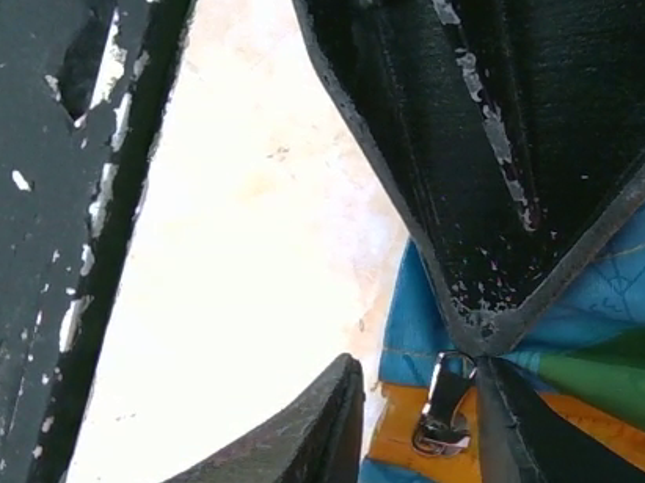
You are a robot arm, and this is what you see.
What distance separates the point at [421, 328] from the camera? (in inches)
5.3 in
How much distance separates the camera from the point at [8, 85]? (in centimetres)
18.9 cm
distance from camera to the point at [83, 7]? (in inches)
7.2 in
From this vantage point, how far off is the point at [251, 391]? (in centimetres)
17.8 cm
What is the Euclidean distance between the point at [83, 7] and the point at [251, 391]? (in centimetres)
10.5 cm
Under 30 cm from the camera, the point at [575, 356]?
Yes
